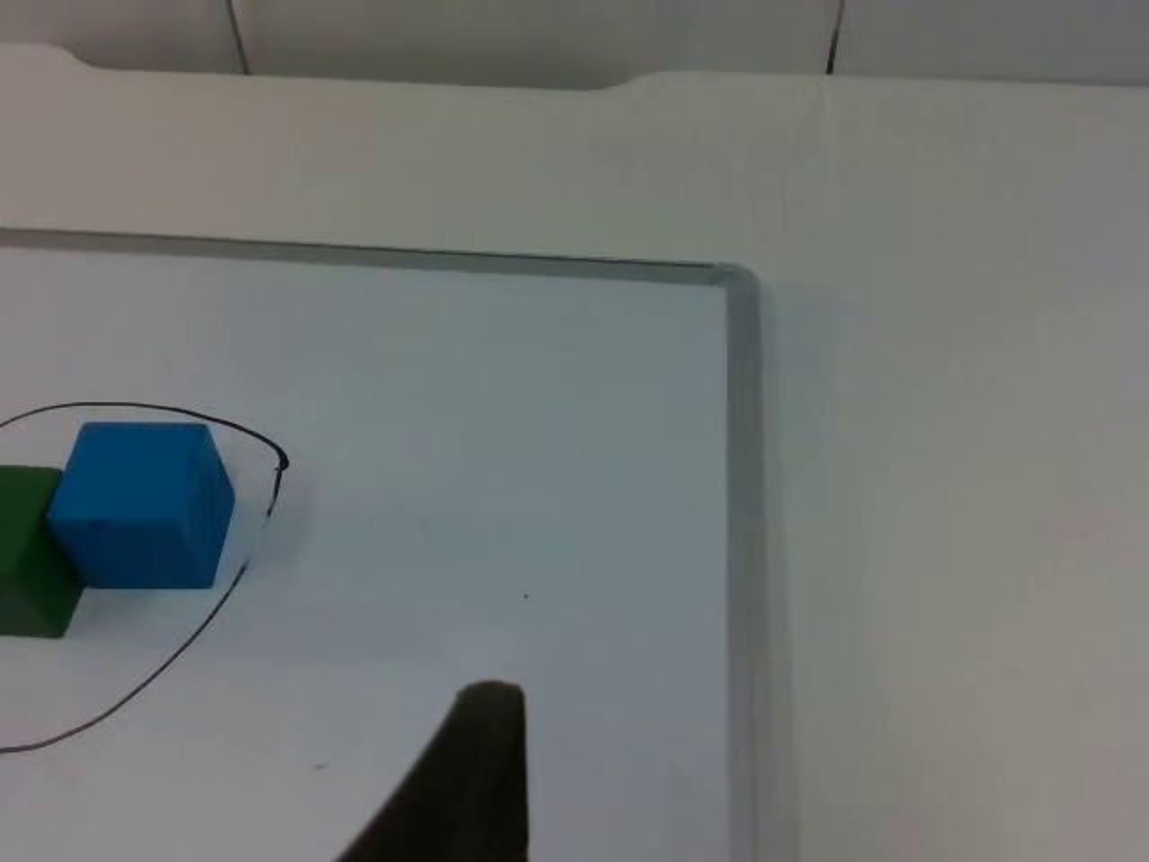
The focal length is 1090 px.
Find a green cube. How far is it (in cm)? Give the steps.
Position in the image: (42, 588)
Edges: (41, 467), (41, 636)
Apparent span = 636 − 467 = 169 px
Actual span ≈ 6.6 cm
Distance from the camera = focal length × actual span / apparent span = 1090 × 6.6 / 169 = 42.6 cm
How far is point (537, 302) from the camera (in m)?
0.57
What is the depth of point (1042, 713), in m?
0.42
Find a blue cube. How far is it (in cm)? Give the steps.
Position in the image: (140, 507)
Edges: (51, 505), (234, 505)
Apparent span = 234 − 51 = 183 px
Actual span ≈ 7.5 cm
Distance from the camera = focal length × actual span / apparent span = 1090 × 7.5 / 183 = 44.7 cm
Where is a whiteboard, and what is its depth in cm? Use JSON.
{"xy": [505, 503], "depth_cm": 48.2}
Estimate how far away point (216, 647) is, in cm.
43.4
